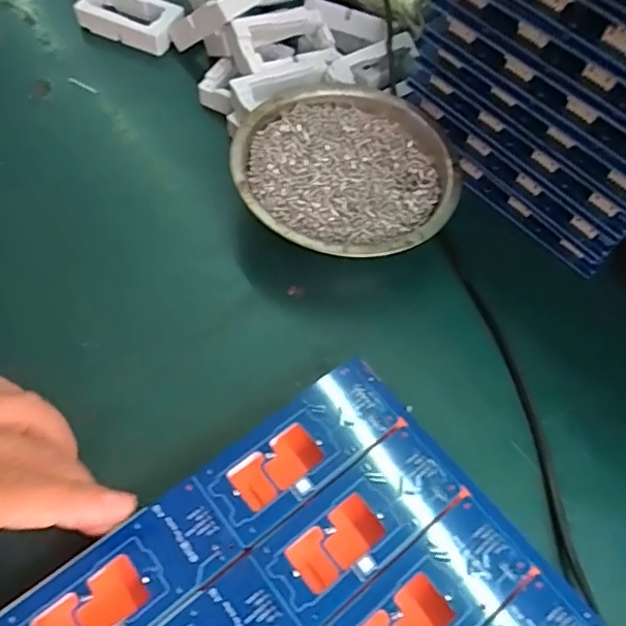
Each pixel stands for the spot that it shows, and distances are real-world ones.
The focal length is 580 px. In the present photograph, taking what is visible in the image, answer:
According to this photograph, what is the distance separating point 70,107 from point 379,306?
25.4cm

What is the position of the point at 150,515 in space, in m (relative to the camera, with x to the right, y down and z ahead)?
(-0.068, 0.085, 0.242)

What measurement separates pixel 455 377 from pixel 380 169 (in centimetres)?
12.7

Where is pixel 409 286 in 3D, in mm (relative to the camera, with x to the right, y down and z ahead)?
(55, -15, 330)

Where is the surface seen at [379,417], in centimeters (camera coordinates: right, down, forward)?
(3.1, 4.9, 27.3)

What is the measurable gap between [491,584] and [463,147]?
25.2cm

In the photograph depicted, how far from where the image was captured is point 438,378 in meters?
0.310

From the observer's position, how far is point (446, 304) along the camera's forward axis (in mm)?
330

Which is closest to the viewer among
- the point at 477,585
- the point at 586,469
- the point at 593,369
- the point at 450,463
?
the point at 477,585

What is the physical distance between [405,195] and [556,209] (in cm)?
9.2

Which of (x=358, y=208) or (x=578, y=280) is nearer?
(x=358, y=208)

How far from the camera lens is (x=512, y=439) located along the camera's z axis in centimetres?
29.9

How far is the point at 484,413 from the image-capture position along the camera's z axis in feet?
1.000

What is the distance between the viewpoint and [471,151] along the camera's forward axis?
1.198ft

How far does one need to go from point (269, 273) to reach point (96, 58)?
22.8 centimetres

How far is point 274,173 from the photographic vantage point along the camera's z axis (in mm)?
326

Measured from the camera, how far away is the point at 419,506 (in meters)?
0.253

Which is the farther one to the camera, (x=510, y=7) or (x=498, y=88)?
(x=498, y=88)

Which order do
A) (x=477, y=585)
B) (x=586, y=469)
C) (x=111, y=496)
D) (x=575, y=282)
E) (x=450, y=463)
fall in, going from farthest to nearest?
(x=575, y=282) → (x=586, y=469) → (x=450, y=463) → (x=477, y=585) → (x=111, y=496)

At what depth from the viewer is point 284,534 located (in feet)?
0.795

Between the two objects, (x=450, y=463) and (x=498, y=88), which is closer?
(x=450, y=463)

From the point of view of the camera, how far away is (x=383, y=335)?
318mm

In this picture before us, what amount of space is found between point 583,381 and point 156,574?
241 mm
